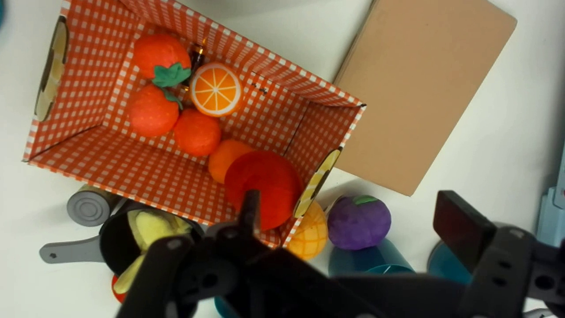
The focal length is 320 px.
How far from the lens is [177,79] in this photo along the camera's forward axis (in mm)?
326

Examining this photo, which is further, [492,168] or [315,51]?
[492,168]

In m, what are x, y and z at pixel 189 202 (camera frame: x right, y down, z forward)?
(-0.096, 0.043, 0.329)

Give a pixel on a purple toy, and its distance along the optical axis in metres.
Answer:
(359,223), 0.401 metres

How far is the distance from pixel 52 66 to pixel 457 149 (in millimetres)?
471

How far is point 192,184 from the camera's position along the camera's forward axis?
1.174 feet

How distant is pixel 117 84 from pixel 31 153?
112mm

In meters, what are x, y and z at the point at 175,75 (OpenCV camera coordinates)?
(-0.107, -0.084, 0.320)

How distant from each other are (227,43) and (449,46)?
0.270 m

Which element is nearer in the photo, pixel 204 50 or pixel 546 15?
pixel 204 50

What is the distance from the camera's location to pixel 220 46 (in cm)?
31.1

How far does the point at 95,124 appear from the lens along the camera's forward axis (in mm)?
353

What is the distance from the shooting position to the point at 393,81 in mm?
393

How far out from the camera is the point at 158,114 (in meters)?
0.324

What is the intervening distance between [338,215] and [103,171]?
0.271m

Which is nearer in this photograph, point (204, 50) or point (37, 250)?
point (204, 50)

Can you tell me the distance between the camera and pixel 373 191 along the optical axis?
45.3 cm

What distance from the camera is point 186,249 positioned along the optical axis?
4.16 inches
